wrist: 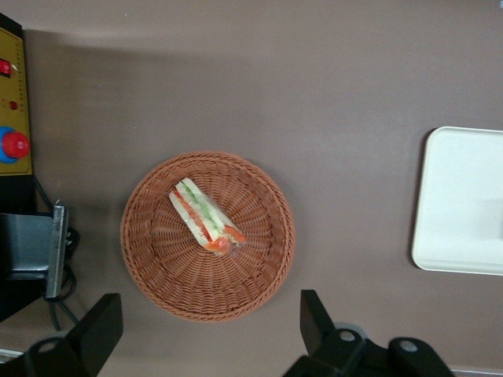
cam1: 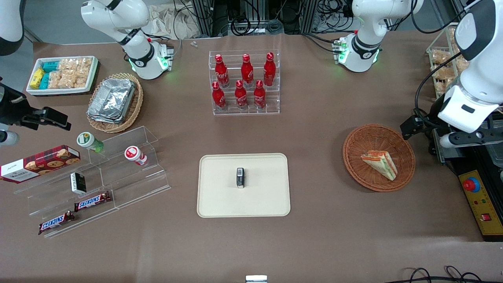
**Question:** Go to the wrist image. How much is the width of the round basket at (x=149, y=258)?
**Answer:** About 11.5 in

